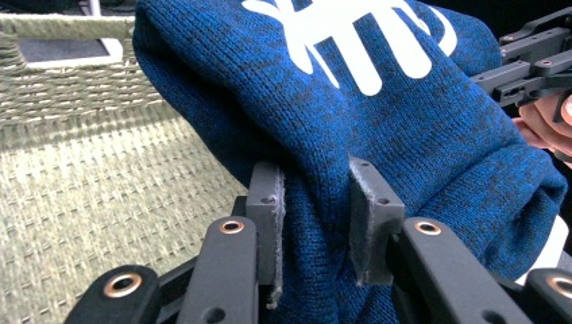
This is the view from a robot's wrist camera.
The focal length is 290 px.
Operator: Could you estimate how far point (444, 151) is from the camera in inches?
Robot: Roughly 4.7 inches
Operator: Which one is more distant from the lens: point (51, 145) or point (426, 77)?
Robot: Point (51, 145)
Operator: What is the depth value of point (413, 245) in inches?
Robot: Roughly 2.5 inches
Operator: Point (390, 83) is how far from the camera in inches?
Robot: Roughly 5.1 inches
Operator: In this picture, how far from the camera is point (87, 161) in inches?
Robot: Roughly 11.6 inches
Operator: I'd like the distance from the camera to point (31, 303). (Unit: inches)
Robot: Roughly 8.5 inches
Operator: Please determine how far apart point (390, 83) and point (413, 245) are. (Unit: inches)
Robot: Roughly 3.4 inches
